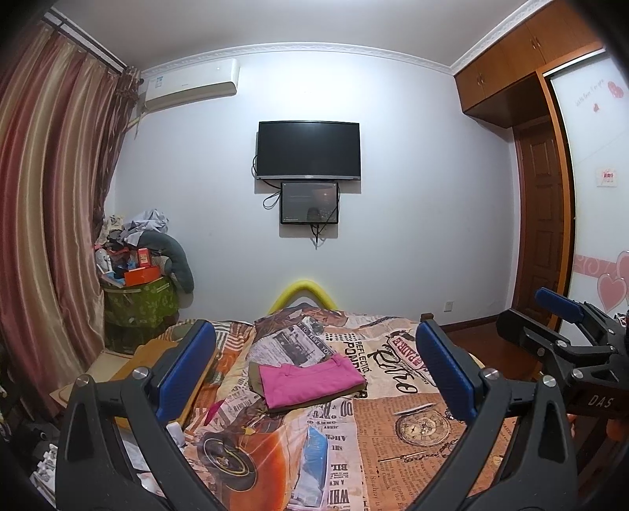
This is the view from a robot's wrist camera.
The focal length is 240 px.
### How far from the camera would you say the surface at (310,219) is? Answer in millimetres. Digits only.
1632

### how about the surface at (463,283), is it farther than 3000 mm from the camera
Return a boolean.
false

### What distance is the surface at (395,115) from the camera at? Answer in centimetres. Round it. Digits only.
165

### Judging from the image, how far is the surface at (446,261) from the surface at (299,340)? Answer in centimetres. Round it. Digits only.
154

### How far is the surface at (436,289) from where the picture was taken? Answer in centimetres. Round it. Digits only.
186

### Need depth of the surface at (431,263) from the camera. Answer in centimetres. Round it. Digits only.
182

